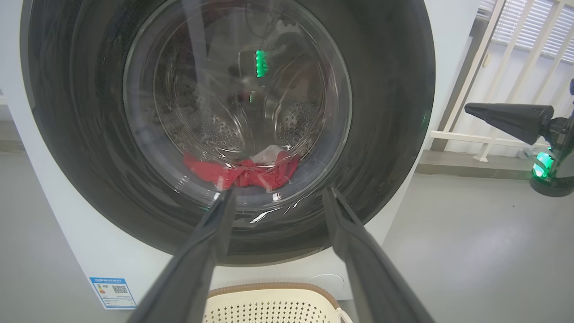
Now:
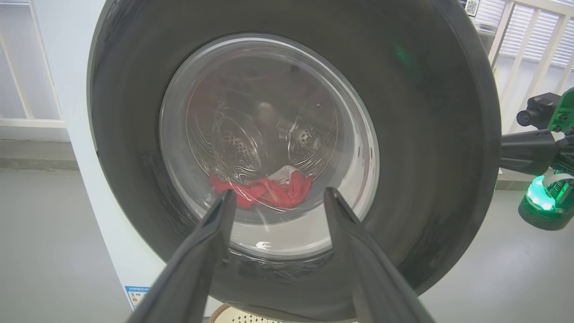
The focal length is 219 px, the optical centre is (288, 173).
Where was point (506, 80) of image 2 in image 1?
[497, 68]
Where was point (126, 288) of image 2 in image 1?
[91, 279]
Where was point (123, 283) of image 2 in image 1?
[87, 275]
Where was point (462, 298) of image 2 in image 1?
[449, 284]
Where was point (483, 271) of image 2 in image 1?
[468, 257]
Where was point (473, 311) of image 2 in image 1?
[460, 296]
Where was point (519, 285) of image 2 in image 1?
[503, 271]
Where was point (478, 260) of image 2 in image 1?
[464, 247]
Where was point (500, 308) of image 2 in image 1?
[485, 294]
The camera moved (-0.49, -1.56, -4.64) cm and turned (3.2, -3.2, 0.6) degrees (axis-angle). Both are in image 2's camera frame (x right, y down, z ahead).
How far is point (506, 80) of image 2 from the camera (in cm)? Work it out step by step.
Match in image 1: (497, 68)
Lens distortion: too large to triangulate
Depth ≈ 130.8 cm
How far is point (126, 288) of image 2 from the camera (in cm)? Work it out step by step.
Match in image 1: (91, 279)
Lens distortion: too large to triangulate
Depth ≈ 47.2 cm
